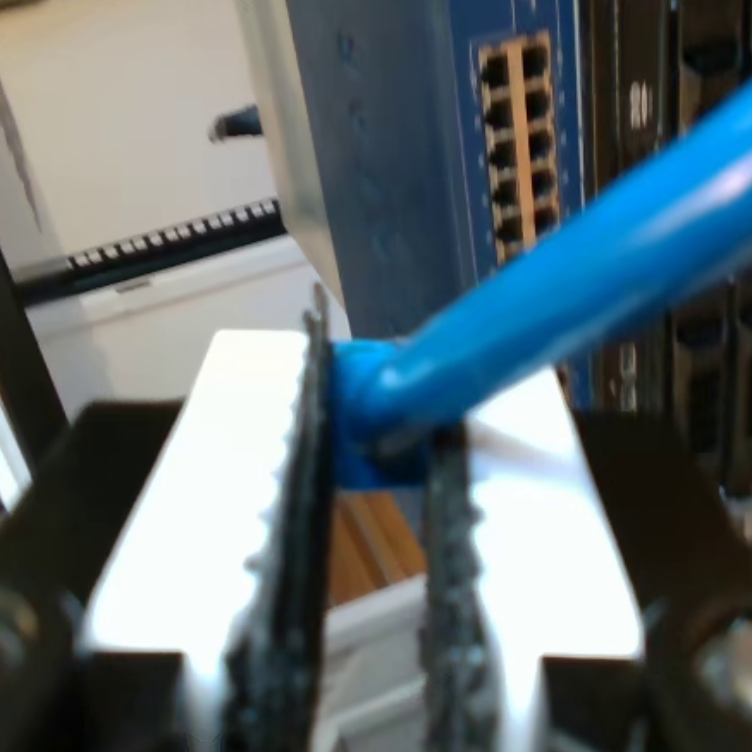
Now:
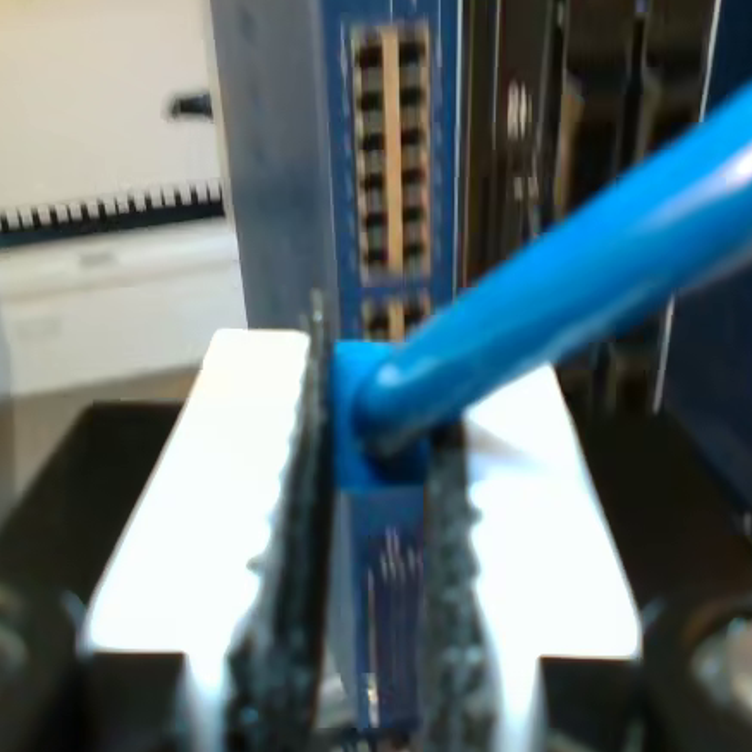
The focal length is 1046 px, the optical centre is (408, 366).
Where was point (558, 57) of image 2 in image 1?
[673, 44]
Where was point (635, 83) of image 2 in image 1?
[747, 59]
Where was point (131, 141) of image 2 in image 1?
[153, 159]
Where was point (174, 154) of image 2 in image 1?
[197, 165]
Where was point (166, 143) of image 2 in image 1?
[187, 156]
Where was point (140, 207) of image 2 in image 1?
[193, 226]
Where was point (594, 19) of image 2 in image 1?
[706, 4]
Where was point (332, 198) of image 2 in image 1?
[469, 208]
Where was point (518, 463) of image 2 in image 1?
moved
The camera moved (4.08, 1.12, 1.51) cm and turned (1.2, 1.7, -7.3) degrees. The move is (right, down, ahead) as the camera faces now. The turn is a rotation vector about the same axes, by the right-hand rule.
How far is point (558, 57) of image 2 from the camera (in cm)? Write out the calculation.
In image 1: (673, 44)
Lens distortion: small
Without the rotation = (673, 44) rotated by (-1.2, -1.7, 7.3) degrees = (676, 104)
Parallax in x = 676 - 558 = 118 px
Pixels from centre = 676 - 408 = 268 px
Depth = (focal length * move right - pixels from centre * move ahead) / parallax = (1046 * 4.08 - 268 * 1.51) / 118 = (4267.68 - 404.68) / 118 = 3863 / 118 = 32.7 cm
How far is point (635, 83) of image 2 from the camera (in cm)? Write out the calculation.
In image 1: (747, 59)
Lens distortion: small
Without the rotation = (747, 59) rotated by (-1.2, -1.7, 7.3) degrees = (746, 128)
Parallax in x = 746 - 635 = 111 px
Pixels from centre = 746 - 408 = 338 px
Depth = (focal length * move right - pixels from centre * move ahead) / parallax = (1046 * 4.08 - 338 * 1.51) / 111 = (4267.68 - 510.38) / 111 = 3757.3 / 111 = 33.8 cm
